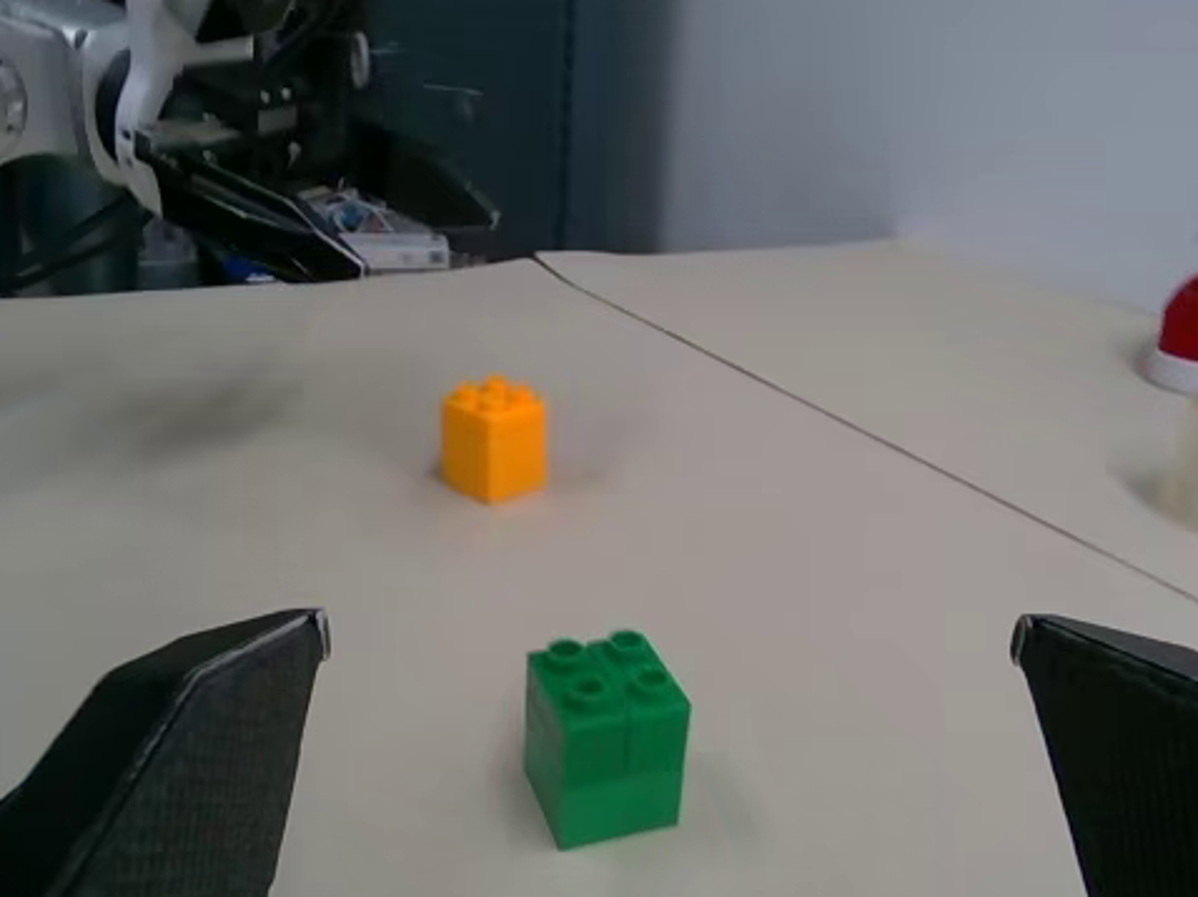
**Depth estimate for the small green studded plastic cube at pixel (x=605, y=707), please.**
Approximately 22 centimetres.

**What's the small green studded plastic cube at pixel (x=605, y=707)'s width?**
4 centimetres wide.

